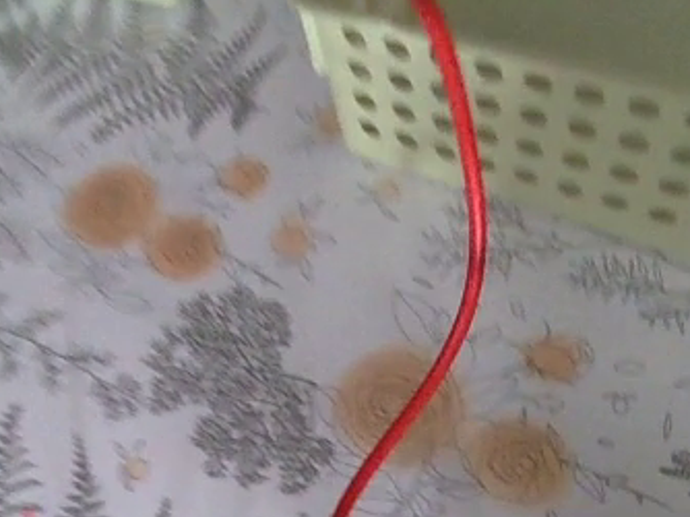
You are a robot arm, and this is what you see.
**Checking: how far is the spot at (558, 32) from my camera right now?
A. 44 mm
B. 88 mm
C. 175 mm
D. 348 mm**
D

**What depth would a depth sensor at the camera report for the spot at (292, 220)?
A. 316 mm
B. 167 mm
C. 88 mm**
A

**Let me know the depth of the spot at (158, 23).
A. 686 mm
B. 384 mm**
B

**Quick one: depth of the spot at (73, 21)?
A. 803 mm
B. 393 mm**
B

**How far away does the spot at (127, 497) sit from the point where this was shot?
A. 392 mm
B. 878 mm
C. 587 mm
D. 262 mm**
D

